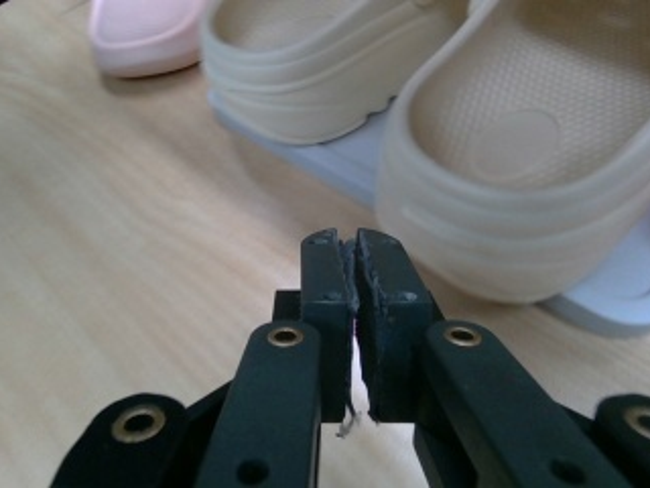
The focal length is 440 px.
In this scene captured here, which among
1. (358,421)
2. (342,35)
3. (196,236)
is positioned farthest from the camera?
(196,236)

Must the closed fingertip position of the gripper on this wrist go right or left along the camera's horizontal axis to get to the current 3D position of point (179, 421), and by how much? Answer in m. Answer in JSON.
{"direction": "left", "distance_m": 0.024}

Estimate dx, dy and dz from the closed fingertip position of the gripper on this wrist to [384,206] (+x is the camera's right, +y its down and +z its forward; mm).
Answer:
(15, -20, 42)

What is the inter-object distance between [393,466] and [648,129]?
0.13 m

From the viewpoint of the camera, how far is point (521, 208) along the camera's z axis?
12.2cm

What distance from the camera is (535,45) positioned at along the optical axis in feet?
0.59

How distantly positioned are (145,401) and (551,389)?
0.468ft

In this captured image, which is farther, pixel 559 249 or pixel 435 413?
pixel 559 249

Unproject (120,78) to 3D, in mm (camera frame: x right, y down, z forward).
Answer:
(-135, -110, 287)

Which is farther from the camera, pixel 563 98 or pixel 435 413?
pixel 563 98

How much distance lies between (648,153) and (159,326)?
0.18 meters

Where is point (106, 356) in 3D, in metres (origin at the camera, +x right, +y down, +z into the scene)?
(-0.092, 0.047, 0.182)

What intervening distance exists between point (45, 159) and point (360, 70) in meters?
0.19

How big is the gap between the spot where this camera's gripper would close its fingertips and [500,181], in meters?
0.07

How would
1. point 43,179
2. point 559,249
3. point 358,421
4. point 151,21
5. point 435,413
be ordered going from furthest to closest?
1. point 151,21
2. point 43,179
3. point 358,421
4. point 559,249
5. point 435,413

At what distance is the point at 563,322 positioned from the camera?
16.6cm

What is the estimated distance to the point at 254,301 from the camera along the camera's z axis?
0.612 ft

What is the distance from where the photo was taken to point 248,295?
188mm

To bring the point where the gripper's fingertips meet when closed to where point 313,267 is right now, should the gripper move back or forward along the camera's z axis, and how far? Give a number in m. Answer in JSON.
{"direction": "back", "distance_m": 0.024}

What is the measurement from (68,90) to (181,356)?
0.710 ft

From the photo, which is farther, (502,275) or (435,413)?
(502,275)

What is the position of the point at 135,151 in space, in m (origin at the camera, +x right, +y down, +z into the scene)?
(-0.108, -0.052, 0.246)

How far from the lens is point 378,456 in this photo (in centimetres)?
14.9

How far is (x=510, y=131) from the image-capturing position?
6.41 inches

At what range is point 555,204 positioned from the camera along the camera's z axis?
12.1 cm

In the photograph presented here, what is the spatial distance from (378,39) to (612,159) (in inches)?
4.34

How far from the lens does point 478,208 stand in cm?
12.5
